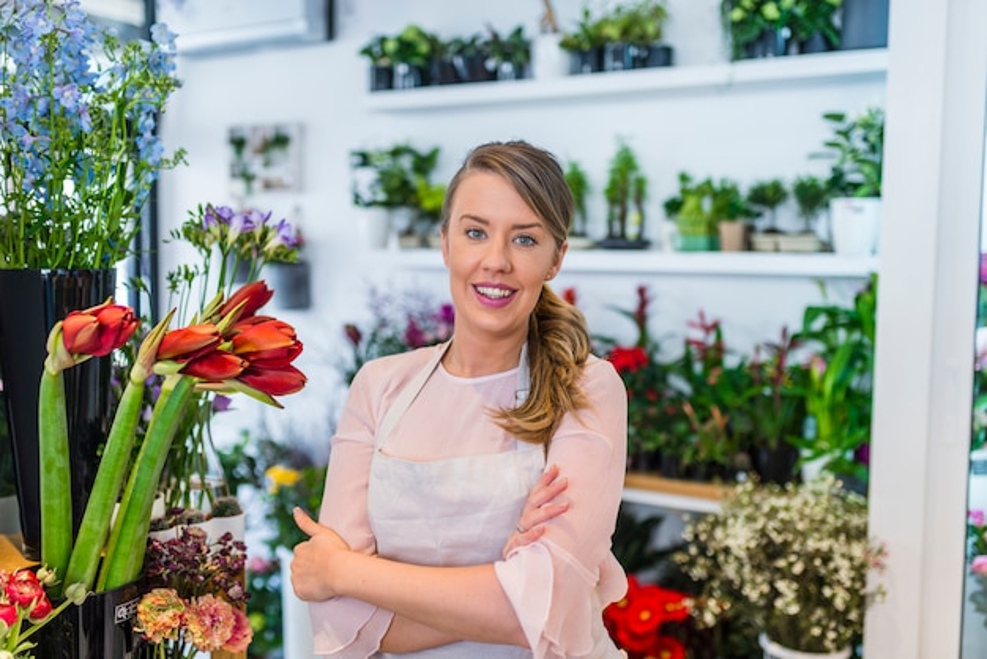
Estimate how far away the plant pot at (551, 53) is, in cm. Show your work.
Edge pixels: (551, 33), (551, 79)
True size ≈ 14.8 cm
Apparent size = 79 - 33 = 46 px
Focal length ≈ 990 px
Depth = focal length * true size / apparent size = 990 * 14.8 / 46 = 318.5 cm
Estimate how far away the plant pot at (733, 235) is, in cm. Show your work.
Edge pixels: (733, 220), (733, 251)
True size ≈ 9.5 cm
Apparent size = 251 - 220 = 31 px
Depth = focal length * true size / apparent size = 990 * 9.5 / 31 = 303.4 cm
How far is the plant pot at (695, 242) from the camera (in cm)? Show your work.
Edge pixels: (676, 242), (718, 243)
True size ≈ 12.7 cm
Apparent size = sqrt((718 - 676)^2 + (243 - 242)^2) = 42 px
Depth = focal length * true size / apparent size = 990 * 12.7 / 42 = 299.4 cm
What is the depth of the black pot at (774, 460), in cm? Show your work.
Edge pixels: (750, 455), (799, 455)
True size ≈ 13.8 cm
Apparent size = 799 - 750 = 49 px
Depth = focal length * true size / apparent size = 990 * 13.8 / 49 = 278.8 cm
